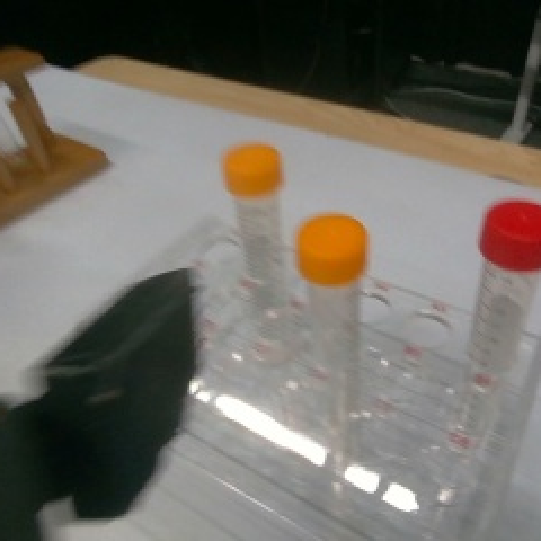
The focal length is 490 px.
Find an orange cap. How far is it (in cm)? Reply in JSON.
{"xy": [332, 235], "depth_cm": 13.6}
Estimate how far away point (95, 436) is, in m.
0.061
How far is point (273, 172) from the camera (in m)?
0.168
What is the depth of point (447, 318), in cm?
26.9
